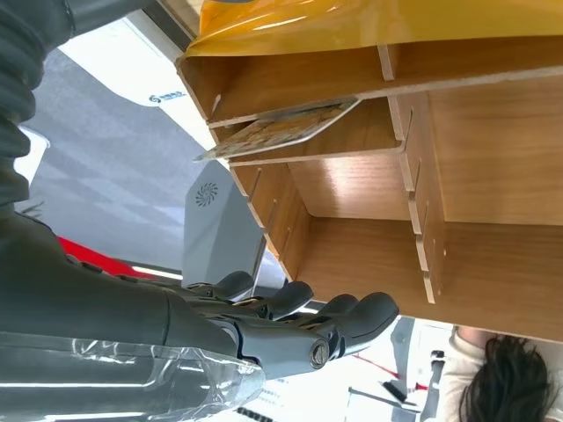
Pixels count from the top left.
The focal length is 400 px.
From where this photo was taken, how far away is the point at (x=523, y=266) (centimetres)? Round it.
20 cm from the camera.
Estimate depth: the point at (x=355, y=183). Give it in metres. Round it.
Approximately 0.24 m.
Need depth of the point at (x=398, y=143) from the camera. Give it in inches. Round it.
6 in.
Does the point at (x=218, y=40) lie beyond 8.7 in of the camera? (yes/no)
no
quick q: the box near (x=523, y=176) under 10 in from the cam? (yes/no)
yes
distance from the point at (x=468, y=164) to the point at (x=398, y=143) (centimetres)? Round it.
Approximately 7 cm.
